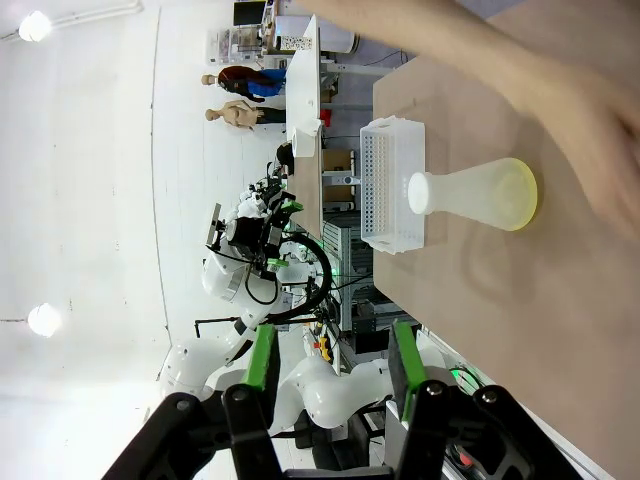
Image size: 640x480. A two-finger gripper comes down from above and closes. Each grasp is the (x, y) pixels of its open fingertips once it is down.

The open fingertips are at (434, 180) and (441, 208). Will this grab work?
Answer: No

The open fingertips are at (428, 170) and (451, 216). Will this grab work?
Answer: Yes

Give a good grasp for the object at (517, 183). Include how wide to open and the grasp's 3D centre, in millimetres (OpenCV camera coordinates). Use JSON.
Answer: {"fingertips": [[443, 165], [443, 222]], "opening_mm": 71, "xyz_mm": [151, -65, 427]}

